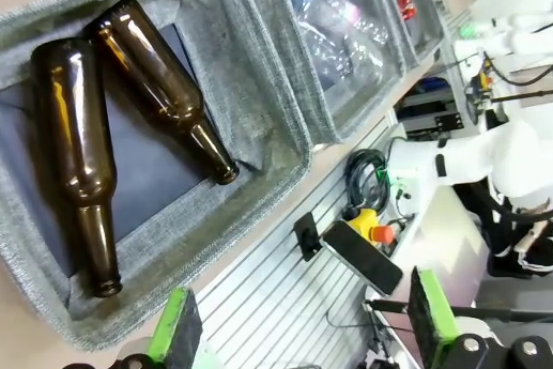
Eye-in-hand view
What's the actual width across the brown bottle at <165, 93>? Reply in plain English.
0.051 m

